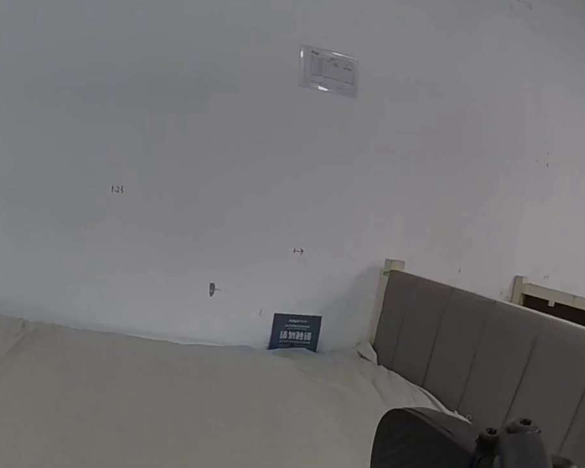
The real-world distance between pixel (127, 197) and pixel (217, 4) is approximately 75 cm.
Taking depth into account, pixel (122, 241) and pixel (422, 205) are 111 cm apart.
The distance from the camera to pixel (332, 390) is 90 cm.
